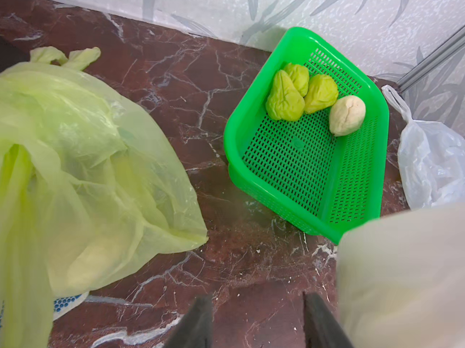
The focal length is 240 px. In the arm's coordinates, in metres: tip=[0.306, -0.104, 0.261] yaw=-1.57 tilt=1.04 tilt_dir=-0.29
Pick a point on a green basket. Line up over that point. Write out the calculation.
Green basket: at (233, 141)
Going straight down, the gripper lands at: (168, 310)
Error right in the picture: about 0.036 m
Error up in the picture: about 0.180 m
Picture right, in the arm's axes = (cos(yaw), sin(yaw)) = (cos(-1.57), sin(-1.57)) = (0.001, -1.000)
Picture up, in the arm's axes = (-sin(yaw), cos(yaw)) = (1.000, 0.001)
Move = error right * picture right + error up * picture up = 0.036 * (0.001, -1.000) + 0.180 * (1.000, 0.001) = (0.180, -0.036) m
Target = tip + move = (0.306, -0.104) + (0.180, -0.036) = (0.486, -0.140) m
Length of the move = sqrt(0.180^2 + (-0.036)^2) = 0.184 m
Already lined up (within 0.02 m)? 0.184 >= 0.02, so no
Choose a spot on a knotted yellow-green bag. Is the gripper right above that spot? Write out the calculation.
Knotted yellow-green bag: at (45, 163)
Going straight down, the gripper lands at: (168, 310)
Error right in the picture: about -0.110 m
Error up in the picture: about 0.074 m
Picture right, in the arm's axes = (cos(yaw), sin(yaw)) = (cos(-1.57), sin(-1.57)) = (0.001, -1.000)
Picture up, in the arm's axes = (-sin(yaw), cos(yaw)) = (1.000, 0.001)
Move = error right * picture right + error up * picture up = -0.110 * (0.001, -1.000) + 0.074 * (1.000, 0.001) = (0.074, 0.110) m
Target = tip + move = (0.306, -0.104) + (0.074, 0.110) = (0.380, 0.006) m
Length of the move = sqrt(0.074^2 + 0.110^2) = 0.133 m
Lined up (within 0.02 m)? 0.133 >= 0.02, so no
